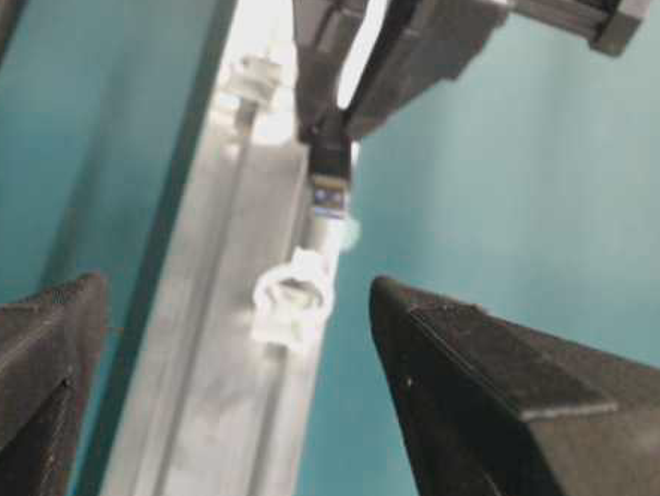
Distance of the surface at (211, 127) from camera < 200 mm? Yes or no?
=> no
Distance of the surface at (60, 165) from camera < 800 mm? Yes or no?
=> yes
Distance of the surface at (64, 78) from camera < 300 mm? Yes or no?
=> no
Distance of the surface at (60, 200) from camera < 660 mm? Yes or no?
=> yes
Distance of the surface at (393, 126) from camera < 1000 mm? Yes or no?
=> yes
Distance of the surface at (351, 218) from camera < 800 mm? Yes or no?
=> yes
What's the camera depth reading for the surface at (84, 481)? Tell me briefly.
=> 312 mm.
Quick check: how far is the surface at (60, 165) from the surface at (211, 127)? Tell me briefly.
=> About 61 mm, straight-line.
